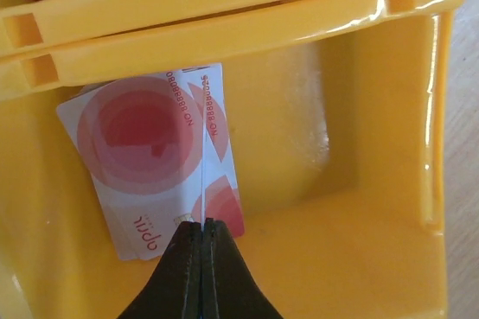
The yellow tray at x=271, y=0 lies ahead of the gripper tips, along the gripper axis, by 15mm.
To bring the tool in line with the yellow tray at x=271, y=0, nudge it right.
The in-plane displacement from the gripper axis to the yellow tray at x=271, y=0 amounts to 16mm to the right and 62mm up.
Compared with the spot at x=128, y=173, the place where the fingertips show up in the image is lower.
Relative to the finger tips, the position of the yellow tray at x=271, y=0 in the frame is higher.
